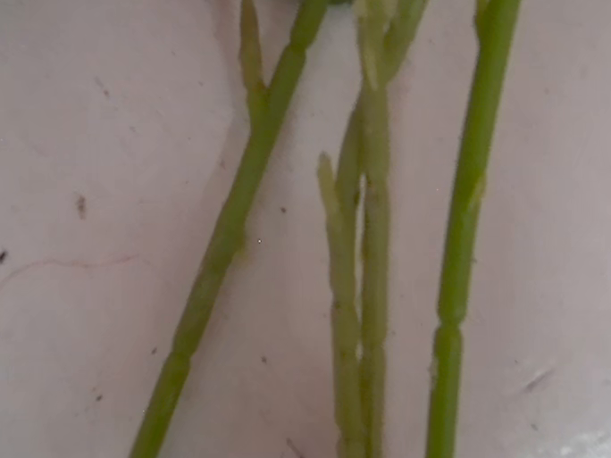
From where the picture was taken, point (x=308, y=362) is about 11.4 cm away.
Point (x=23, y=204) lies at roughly 11.5 cm from the camera.
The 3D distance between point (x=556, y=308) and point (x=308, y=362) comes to 4.7 cm.
